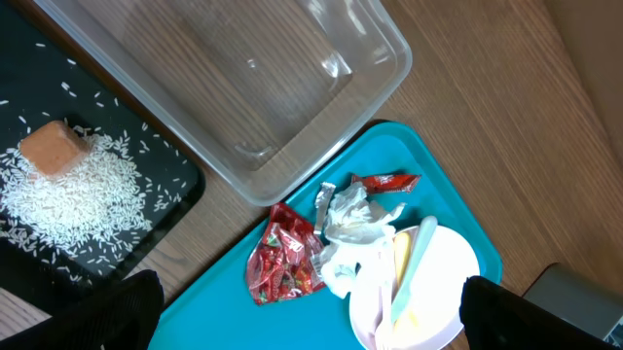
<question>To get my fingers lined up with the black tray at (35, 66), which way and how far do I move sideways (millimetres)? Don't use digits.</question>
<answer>left: two hundred forty-three millimetres</answer>
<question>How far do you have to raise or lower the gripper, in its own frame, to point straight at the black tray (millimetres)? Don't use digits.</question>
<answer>up: thirty-eight millimetres</answer>
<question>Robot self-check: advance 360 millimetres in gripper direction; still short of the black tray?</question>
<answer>no</answer>
